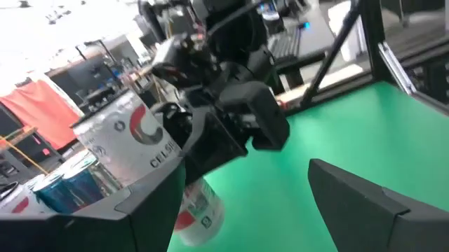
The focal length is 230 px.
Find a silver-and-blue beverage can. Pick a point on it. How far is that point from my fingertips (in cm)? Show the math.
Where the fingertips would meet: pixel (247, 167), depth ≈ 11.0 cm
Silver-and-blue beverage can: pixel (50, 189), depth ≈ 28.1 cm
Ahead = object depth − fingertip depth = 28.1 − 11.0 = 17.1 cm
Right of the fingertips ≈ -23.0 cm
Down from the fingertips ≈ 5.8 cm
Distance = √(ahead² + right² + down²) = √(17.1² + (-23.0)² + 5.8²) = 29.2 cm
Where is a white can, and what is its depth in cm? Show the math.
Position in the image: (121, 132)
Edges: (99, 161), (154, 116)
Size in the image = √((154 − 99)² + (161 − 116)²) = 71 px
Real size ≈ 5.4 cm
Distance from the camera = focal length × real size / size in the image = 230 × 5.4 / 71 = 17.5 cm
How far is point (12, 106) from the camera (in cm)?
394.9
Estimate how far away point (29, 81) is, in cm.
419.5
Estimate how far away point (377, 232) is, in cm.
6.4
